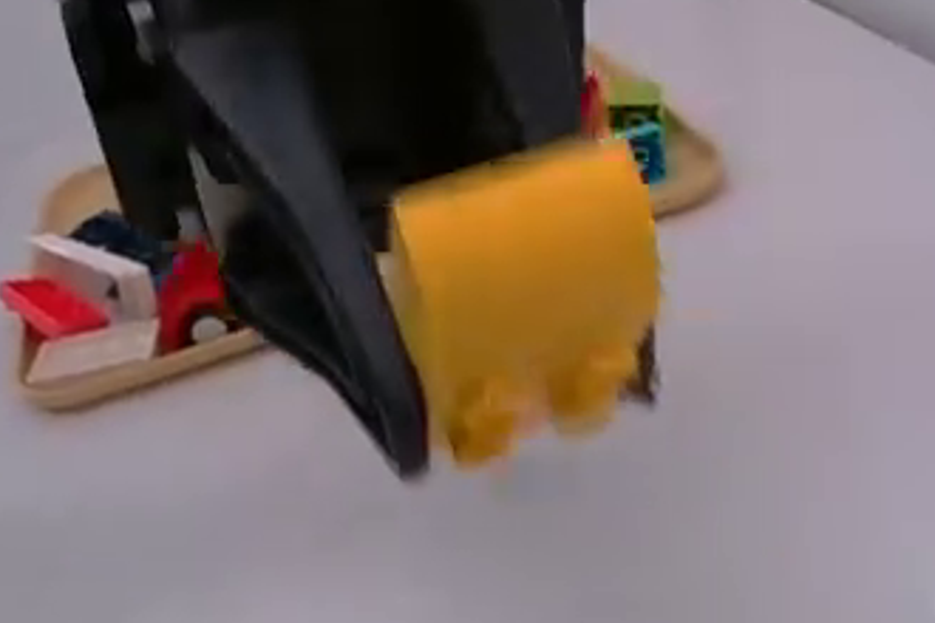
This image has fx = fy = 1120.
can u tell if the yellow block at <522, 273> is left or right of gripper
The side of the gripper that the yellow block at <522, 273> is on is the right.
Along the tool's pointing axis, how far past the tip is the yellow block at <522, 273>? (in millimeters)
Counting only the direction the gripper points, the yellow block at <522, 273> is ahead of the jaw tips by 44 millimetres.
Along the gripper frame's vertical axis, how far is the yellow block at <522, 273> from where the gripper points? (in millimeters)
In the eye-in-hand camera, the up/down gap between the gripper's aim and the yellow block at <522, 273> is 1 millimetre up.
